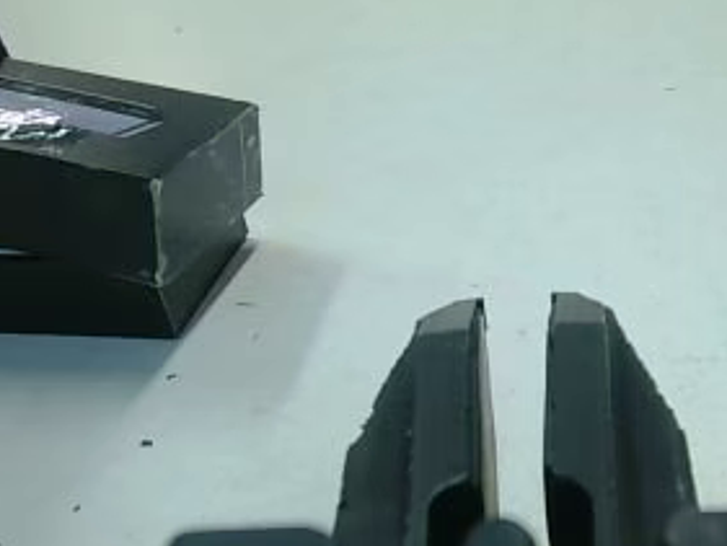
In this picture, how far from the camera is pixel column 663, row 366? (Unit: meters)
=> Roughly 0.160 m.
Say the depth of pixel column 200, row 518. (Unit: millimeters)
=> The depth is 143 mm.
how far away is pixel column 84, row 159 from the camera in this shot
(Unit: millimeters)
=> It's 173 mm away.
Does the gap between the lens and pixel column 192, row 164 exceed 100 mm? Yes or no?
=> Yes
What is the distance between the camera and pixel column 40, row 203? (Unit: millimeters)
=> I'd estimate 180 mm.
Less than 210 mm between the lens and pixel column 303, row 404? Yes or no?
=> Yes
